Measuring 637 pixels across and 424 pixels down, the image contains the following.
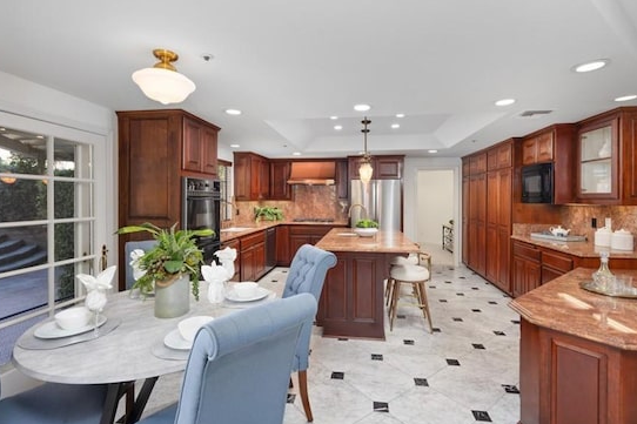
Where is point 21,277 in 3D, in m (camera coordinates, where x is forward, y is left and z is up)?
(2.39, 2.23, -0.49)

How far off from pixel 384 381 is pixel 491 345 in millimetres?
1266

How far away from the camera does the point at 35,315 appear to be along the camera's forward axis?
252cm

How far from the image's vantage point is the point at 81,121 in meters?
2.80

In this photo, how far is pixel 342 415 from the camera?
2.05 m

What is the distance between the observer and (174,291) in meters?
1.71

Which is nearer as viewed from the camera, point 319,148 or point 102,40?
point 102,40

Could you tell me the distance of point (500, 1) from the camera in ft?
4.42

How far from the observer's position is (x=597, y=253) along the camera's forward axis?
9.78 ft

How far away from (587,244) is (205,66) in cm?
428

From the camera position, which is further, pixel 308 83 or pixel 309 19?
pixel 308 83

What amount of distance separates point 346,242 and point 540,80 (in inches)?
89.1

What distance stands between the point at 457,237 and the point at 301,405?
5.45 meters

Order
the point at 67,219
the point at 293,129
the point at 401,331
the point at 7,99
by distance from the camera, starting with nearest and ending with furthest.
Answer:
the point at 7,99, the point at 67,219, the point at 401,331, the point at 293,129

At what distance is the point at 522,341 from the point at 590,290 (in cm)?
57

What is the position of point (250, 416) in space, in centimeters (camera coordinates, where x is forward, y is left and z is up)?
(115, 25, -75)

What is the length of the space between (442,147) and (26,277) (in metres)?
5.51

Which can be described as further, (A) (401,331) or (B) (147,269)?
(A) (401,331)

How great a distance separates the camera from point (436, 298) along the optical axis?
14.3 ft

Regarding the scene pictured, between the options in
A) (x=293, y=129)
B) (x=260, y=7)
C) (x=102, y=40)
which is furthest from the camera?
(x=293, y=129)

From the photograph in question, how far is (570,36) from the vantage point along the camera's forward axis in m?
1.63

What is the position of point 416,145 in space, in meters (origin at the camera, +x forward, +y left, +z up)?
(5.56, -1.78, 1.21)

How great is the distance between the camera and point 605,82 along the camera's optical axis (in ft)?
7.48
